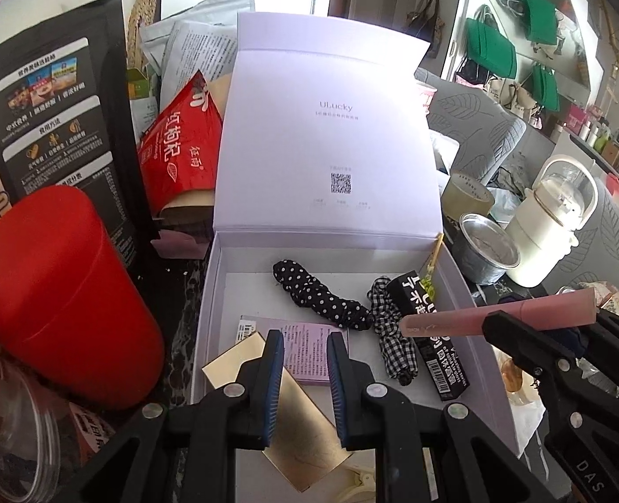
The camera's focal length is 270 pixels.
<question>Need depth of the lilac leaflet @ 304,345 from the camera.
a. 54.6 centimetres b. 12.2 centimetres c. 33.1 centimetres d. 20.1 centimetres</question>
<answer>d. 20.1 centimetres</answer>
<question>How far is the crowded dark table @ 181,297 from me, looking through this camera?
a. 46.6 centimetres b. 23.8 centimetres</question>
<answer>b. 23.8 centimetres</answer>
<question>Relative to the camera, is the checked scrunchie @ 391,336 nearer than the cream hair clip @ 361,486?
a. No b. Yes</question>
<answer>a. No</answer>
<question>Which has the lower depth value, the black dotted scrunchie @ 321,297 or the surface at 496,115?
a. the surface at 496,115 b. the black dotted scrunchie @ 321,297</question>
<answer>b. the black dotted scrunchie @ 321,297</answer>
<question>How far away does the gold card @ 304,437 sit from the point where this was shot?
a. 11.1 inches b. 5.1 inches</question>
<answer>b. 5.1 inches</answer>
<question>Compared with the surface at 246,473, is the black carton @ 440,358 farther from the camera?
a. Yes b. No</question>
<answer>a. Yes</answer>
